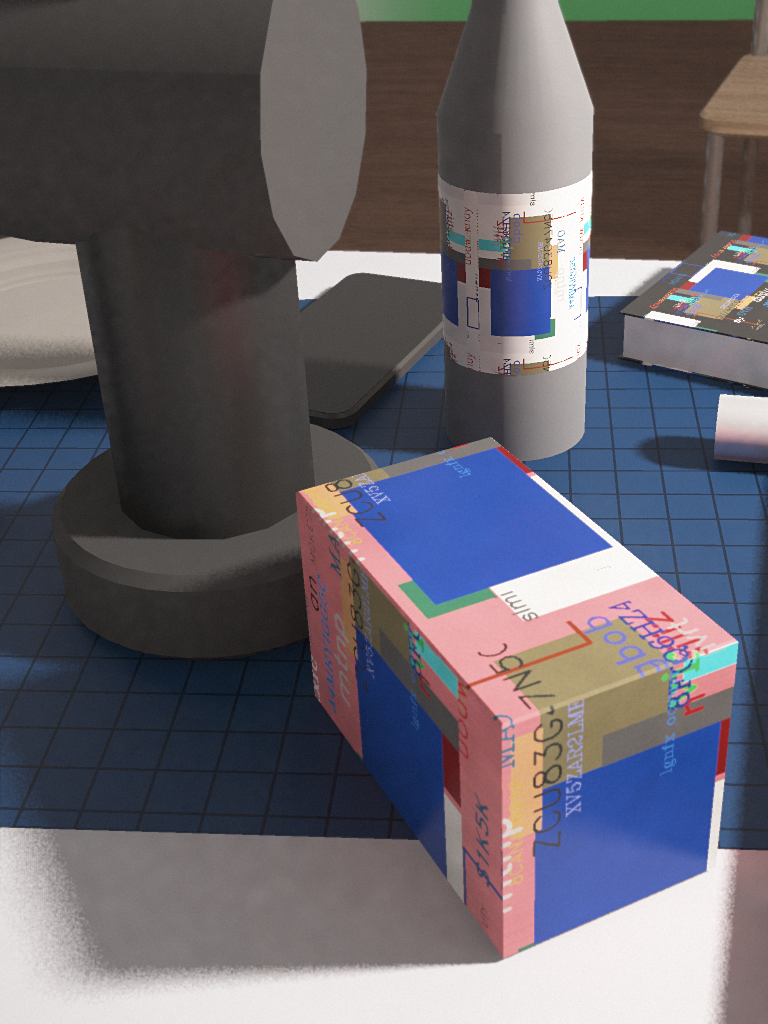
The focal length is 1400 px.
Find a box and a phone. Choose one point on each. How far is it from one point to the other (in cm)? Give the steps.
Box: pixel (517, 687), depth ≈ 33.5 cm
Phone: pixel (365, 342), depth ≈ 67.5 cm
Gap in the image plane ≈ 13.0 cm
Depth gap = 67.5 - 33.5 = 34.0 cm
Total distance = √(gap in the image plane² + depth gap²) = √(13.0² + 34.0²) = 36.4 cm
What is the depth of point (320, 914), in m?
0.381
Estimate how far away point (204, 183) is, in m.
0.398
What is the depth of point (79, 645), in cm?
49.1
